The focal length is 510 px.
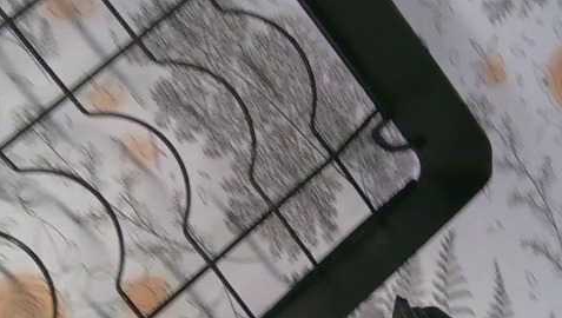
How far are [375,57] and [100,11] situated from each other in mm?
132

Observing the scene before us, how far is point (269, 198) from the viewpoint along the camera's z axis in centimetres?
24.2

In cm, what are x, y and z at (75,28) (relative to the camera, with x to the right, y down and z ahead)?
(-9.4, -6.0, 22.5)

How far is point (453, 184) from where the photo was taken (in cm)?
25.6

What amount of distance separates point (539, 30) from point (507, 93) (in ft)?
0.130

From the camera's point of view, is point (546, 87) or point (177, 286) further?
point (546, 87)

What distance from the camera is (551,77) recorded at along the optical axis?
0.924ft

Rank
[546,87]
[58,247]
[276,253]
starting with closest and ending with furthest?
1. [58,247]
2. [276,253]
3. [546,87]

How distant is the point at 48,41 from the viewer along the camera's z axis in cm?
22.2

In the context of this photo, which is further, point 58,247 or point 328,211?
point 328,211

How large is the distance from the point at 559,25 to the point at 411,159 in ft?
0.367

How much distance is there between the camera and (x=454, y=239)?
26.3 centimetres

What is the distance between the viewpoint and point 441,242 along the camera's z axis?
0.857 ft

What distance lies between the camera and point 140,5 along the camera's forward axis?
0.763 ft

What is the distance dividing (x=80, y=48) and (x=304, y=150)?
4.52 inches

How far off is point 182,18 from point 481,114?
0.159 m

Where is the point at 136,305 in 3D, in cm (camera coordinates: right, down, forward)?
(-6.6, 6.7, 22.4)

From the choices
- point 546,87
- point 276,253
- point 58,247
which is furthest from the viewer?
point 546,87

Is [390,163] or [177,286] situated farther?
[390,163]

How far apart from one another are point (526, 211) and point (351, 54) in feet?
0.402

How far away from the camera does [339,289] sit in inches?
9.57

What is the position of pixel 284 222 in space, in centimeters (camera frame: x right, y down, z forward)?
(0.1, 3.0, 24.3)

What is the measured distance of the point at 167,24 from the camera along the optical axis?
0.235 meters
